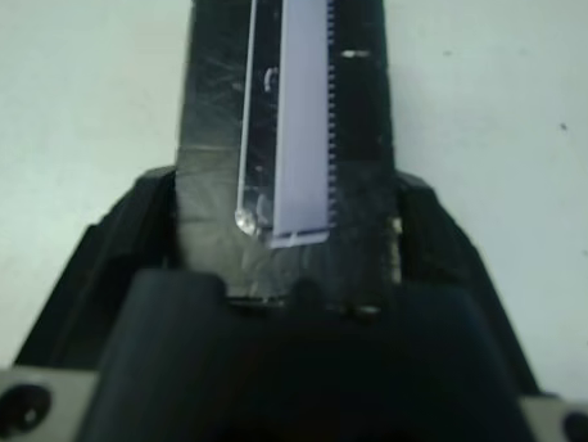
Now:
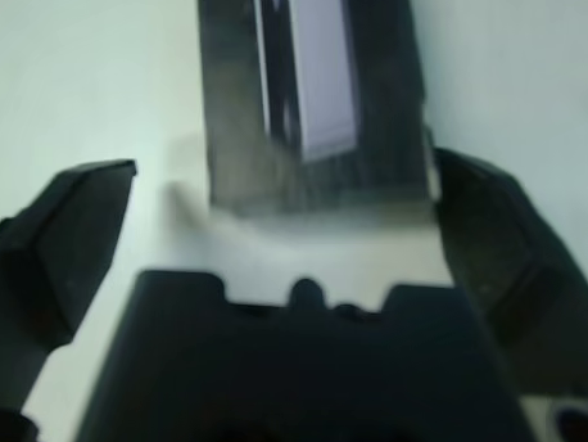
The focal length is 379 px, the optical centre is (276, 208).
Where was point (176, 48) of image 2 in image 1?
[155, 133]
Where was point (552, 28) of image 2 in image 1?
[430, 176]
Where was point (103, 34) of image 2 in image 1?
[93, 108]
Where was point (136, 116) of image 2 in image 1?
[109, 180]
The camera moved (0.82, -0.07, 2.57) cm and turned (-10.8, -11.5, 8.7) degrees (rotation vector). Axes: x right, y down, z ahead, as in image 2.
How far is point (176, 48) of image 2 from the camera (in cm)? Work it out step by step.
Same point in image 1: (155, 133)
Lens distortion: small
Without the rotation = (155, 133) rotated by (10.8, 11.5, -8.7) degrees = (215, 74)
Shift in x = 215 - 176 = 39 px
Pixels from centre = 215 - 276 = -61 px
Depth = (focal length · move right - pixels from centre · move ahead) / shift = (379 · 0.82 - (-61) · 2.57) / 39 = (310.78 - (-156.77)) / 39 = 467.55 / 39 = 12.0 cm
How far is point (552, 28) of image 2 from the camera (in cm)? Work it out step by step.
Same point in image 1: (430, 176)
Lens distortion: small
Without the rotation = (430, 176) rotated by (10.8, 11.5, -8.7) degrees = (523, 60)
Shift in y = 60 - 28 = 32 px
Pixels from centre = 60 - 208 = -148 px
Depth = (focal length · move down - pixels from centre · move ahead) / shift = (379 · (-0.07) - (-148) · 2.57) / 32 = (-26.53 - (-380.36)) / 32 = 353.83 / 32 = 11.1 cm
